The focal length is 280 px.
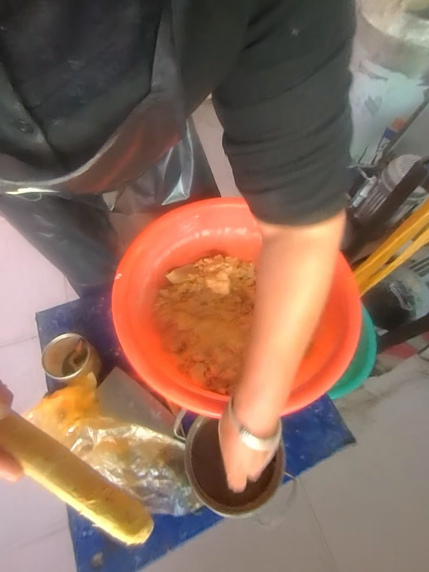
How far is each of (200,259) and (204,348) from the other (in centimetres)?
25.2

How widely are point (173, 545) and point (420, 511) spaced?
864mm

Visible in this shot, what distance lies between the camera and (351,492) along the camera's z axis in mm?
931

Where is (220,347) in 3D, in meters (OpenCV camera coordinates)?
(0.012, 0.114, 0.520)

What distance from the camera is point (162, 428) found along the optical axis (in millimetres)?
524

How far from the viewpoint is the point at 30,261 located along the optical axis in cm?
125.6

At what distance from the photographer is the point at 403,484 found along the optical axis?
91.6cm

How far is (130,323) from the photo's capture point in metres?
0.470

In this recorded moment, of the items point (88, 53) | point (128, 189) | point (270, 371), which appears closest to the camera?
point (88, 53)

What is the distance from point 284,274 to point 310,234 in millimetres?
50

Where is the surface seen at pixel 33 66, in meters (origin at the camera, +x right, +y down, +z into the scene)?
(-0.104, -0.127, 0.162)

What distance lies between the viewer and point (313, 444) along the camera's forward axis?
53.5 centimetres

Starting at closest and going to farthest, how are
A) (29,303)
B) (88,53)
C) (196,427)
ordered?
1. (88,53)
2. (196,427)
3. (29,303)

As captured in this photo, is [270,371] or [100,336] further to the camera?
[100,336]

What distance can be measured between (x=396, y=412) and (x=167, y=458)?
93.4 cm

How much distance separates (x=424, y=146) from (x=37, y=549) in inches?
77.74

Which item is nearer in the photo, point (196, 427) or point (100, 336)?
point (196, 427)

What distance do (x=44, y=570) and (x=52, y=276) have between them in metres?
1.045

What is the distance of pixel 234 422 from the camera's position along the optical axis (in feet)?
1.069

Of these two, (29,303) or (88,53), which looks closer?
(88,53)

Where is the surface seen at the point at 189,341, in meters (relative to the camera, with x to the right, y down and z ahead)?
(-0.048, 0.107, 0.540)

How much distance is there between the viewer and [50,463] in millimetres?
221

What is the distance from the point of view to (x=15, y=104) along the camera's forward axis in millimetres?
169
